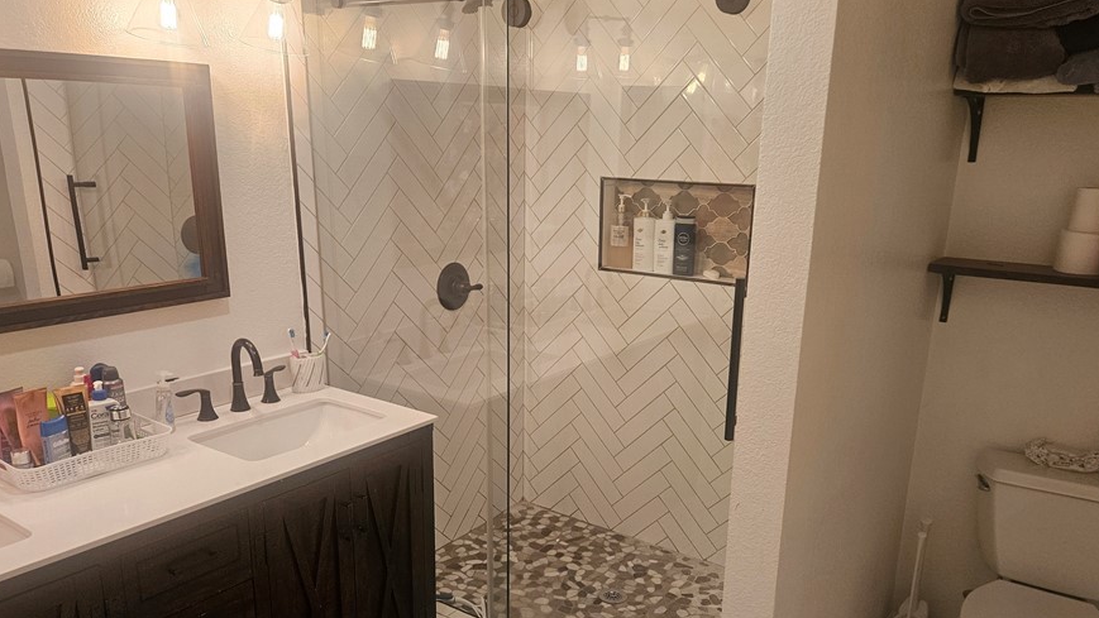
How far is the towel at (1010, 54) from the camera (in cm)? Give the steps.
Opposite edges: (954, 53), (1065, 58)
True span ≈ 28.8 cm
Span in the image = √((1065 − 954)² + (58 − 53)²) = 111 px
Focal length ≈ 860 px
Distance from the camera = focal length × true span / span in the image = 860 × 28.8 / 111 = 223.1 cm
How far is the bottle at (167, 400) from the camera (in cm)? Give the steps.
Opposite edges: (167, 372), (165, 425)
True span ≈ 14.2 cm
Span in the image = √((167 − 165)² + (425 − 372)²) = 53 px
Distance from the camera = focal length × true span / span in the image = 860 × 14.2 / 53 = 230.4 cm
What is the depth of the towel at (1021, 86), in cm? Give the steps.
Opposite edges: (952, 85), (1075, 85)
True span ≈ 32.2 cm
Span in the image = 1075 − 952 = 123 px
Distance from the camera = focal length × true span / span in the image = 860 × 32.2 / 123 = 225.1 cm
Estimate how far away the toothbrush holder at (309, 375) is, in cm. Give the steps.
Opposite edges: (306, 352), (306, 393)
True span ≈ 12.5 cm
Span in the image = 393 − 352 = 41 px
Distance from the camera = focal length × true span / span in the image = 860 × 12.5 / 41 = 262.2 cm
